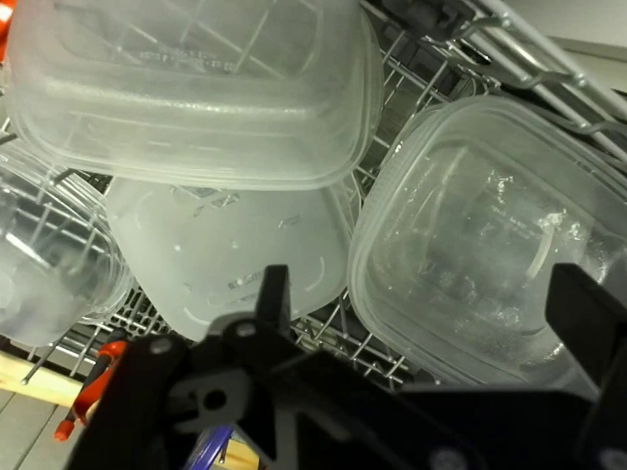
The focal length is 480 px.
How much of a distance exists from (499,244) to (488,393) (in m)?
0.248

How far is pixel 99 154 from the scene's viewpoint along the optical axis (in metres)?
0.274

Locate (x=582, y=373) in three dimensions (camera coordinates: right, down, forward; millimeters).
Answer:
(187, 97, 326)

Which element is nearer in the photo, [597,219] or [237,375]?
[237,375]

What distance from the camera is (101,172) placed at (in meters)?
0.277

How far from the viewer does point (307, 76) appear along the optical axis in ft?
0.843

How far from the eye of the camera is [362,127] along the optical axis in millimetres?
282

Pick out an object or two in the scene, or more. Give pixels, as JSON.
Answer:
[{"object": "clear square plastic container", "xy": [499, 215]}]

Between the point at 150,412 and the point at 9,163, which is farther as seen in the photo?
the point at 9,163

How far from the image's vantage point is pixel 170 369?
10.1 cm

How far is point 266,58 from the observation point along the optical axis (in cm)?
25.4

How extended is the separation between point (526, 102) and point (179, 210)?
215mm

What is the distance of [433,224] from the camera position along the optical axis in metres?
0.313

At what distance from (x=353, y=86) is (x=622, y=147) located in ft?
0.477

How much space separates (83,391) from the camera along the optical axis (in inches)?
16.08

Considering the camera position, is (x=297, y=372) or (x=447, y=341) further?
(x=447, y=341)

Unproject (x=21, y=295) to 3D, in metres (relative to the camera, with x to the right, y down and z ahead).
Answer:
(-0.206, 0.043, 0.348)
